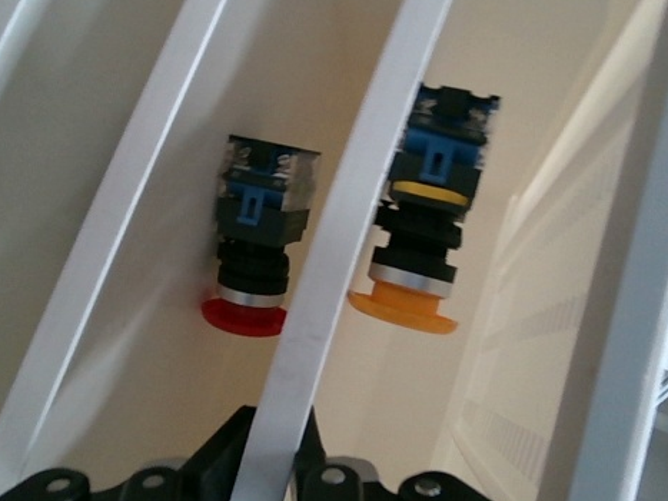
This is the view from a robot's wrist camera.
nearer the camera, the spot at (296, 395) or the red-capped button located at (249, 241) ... The spot at (296, 395).
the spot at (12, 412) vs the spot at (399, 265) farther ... The spot at (399, 265).
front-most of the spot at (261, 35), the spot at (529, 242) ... The spot at (261, 35).
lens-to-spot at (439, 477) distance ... 4.5 inches.
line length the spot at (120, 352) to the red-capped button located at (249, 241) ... 2.6 inches.
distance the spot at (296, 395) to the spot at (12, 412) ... 2.8 inches.
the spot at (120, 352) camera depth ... 6.9 inches.
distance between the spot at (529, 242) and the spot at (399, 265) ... 6.3 inches.
